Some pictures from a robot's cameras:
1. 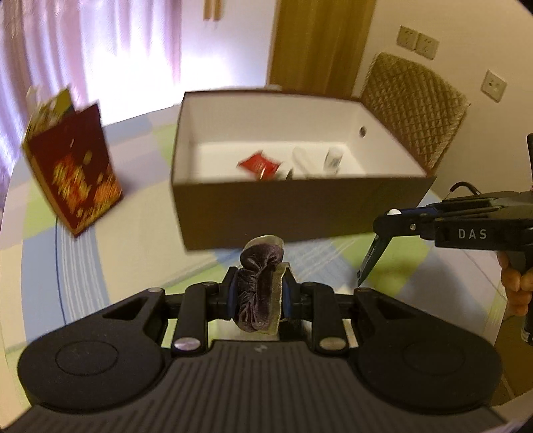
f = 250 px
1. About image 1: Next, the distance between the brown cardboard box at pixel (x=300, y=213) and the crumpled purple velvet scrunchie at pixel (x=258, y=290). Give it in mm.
Close to 160 mm.
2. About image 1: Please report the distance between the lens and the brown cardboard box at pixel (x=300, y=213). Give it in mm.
The camera is 280 mm from the brown cardboard box at pixel (x=300, y=213).
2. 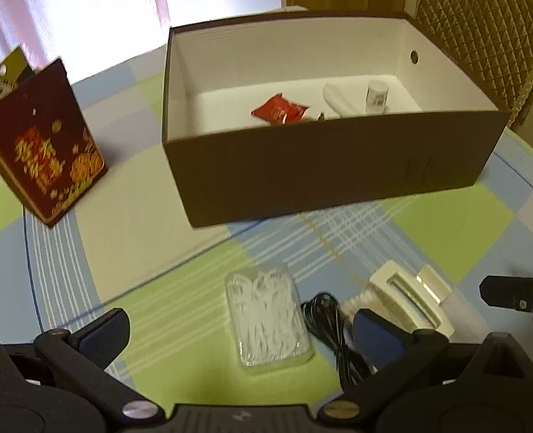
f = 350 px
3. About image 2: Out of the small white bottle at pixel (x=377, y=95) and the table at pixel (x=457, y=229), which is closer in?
The table, it seems.
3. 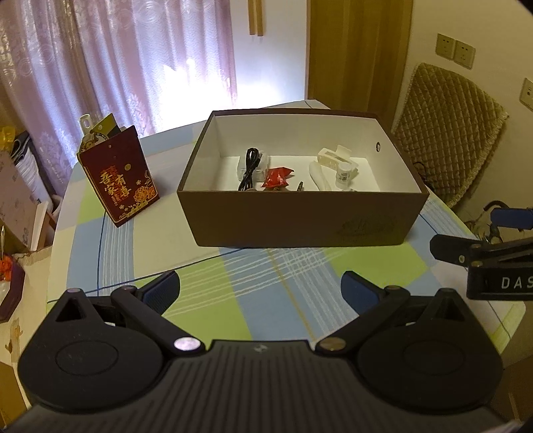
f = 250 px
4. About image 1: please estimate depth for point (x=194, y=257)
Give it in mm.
300 mm from the camera.
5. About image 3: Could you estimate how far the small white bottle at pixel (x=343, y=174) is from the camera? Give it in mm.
It's about 436 mm away.
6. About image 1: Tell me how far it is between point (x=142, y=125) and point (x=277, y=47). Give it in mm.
The distance is about 459 mm.
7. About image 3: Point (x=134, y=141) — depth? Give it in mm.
About 353 mm from the camera.
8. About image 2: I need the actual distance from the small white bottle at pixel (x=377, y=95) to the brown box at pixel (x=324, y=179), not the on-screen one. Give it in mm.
Looks like 180 mm.
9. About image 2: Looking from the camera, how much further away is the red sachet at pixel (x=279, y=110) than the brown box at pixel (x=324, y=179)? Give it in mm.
Around 98 mm, I think.
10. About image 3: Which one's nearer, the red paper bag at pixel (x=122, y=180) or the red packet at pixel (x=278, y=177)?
It looks like the red paper bag is nearer.
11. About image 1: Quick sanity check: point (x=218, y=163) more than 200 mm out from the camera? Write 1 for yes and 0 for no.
1
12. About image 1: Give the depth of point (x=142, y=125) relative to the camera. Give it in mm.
That's 497 mm.
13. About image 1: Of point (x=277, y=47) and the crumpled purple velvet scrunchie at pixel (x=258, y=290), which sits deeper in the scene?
Point (x=277, y=47), it's more distant.
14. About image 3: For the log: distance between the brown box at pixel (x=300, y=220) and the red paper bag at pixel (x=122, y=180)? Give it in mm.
That's roughly 297 mm.
